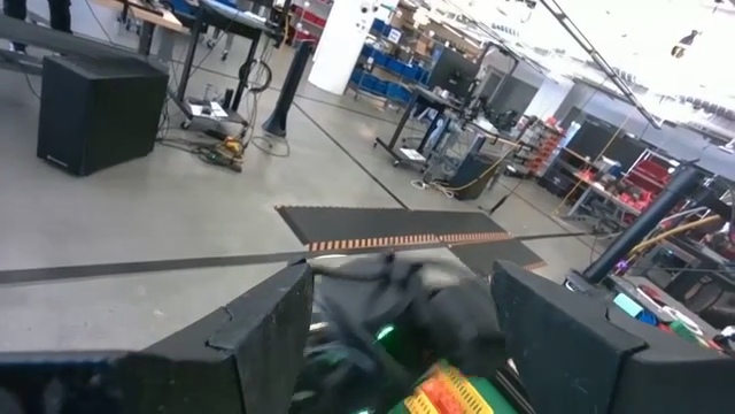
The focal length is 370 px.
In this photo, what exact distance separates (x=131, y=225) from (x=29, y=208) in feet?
1.396

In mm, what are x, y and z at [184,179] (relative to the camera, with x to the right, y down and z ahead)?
(-1270, -207, 2520)

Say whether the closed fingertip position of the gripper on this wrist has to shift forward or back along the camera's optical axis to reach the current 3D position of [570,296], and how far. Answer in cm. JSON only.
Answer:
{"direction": "back", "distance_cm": 2.9}

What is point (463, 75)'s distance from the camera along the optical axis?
4.414 metres

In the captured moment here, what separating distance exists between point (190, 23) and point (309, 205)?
1675mm

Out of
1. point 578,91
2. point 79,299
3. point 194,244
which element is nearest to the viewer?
point 79,299

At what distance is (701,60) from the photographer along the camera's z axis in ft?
14.287

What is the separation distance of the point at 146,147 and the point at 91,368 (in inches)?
115.72

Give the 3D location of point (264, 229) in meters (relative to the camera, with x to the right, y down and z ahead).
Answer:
(-0.697, 0.124, 2.442)

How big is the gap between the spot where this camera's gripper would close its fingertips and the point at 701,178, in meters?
1.161

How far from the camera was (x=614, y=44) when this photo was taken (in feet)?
15.635

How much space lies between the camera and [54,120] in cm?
195.2

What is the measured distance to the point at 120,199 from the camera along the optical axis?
6.866 feet

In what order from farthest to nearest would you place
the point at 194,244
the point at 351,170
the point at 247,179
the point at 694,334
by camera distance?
the point at 351,170 > the point at 247,179 > the point at 194,244 > the point at 694,334

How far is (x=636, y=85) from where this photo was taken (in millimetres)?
4820

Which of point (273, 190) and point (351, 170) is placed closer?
point (273, 190)

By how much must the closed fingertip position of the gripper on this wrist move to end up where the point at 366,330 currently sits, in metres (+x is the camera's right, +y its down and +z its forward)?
(-0.013, 0.063, 0.144)

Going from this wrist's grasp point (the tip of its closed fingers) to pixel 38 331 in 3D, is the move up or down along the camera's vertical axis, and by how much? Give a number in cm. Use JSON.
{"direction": "down", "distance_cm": 41.8}

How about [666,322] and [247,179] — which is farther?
[247,179]

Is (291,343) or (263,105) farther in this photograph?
(263,105)

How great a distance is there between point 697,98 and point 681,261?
245.8 cm

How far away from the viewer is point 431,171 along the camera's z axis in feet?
15.637

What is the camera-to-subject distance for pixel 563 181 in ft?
18.229

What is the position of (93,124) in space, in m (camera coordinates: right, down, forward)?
(-1.504, -0.464, 1.995)

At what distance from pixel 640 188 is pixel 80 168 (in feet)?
20.004

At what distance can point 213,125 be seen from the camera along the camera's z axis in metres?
3.247

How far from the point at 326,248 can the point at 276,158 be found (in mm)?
1324
